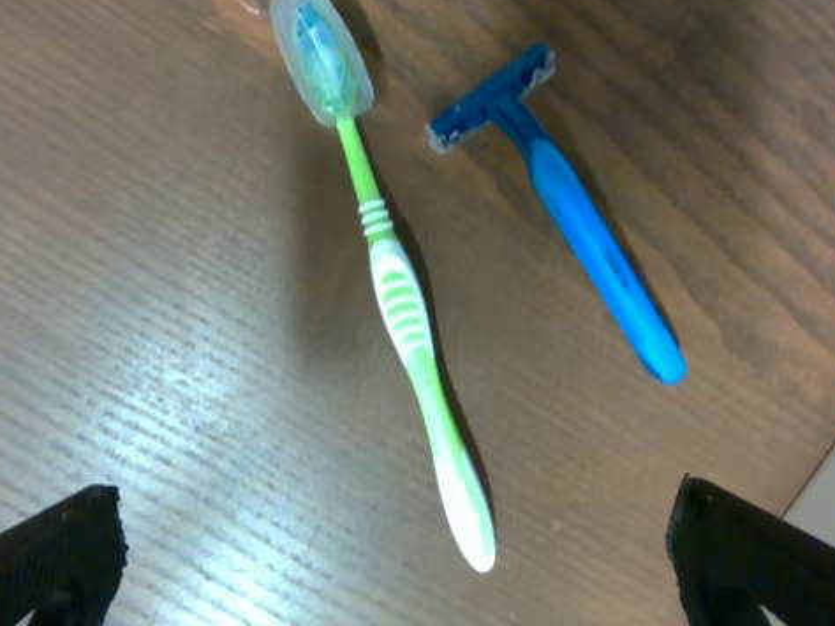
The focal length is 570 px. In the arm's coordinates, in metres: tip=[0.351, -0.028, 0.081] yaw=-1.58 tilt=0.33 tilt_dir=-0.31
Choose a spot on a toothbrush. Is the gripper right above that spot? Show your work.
Toothbrush: at (323, 60)
Going straight down, the gripper lands at: (353, 372)
Error right in the image ~ -0.010 m
Error up in the image ~ 0.092 m
Image right, in the arm's axes = (cos(yaw), sin(yaw)) = (cos(-1.58), sin(-1.58)) = (-0.009, -1.000)
Image up, in the arm's axes = (-sin(yaw), cos(yaw)) = (1.000, -0.009)
Move = error right * image right + error up * image up = -0.010 * (-0.009, -1.000) + 0.092 * (1.000, -0.009) = (0.092, 0.009) m
New position = tip + move = (0.351, -0.028) + (0.092, 0.009) = (0.443, -0.019) m
Distance to move = sqrt(0.092**2 + 0.009**2) = 0.092 m
Lined up (within 0.02 m)? 0.092 >= 0.02, so no
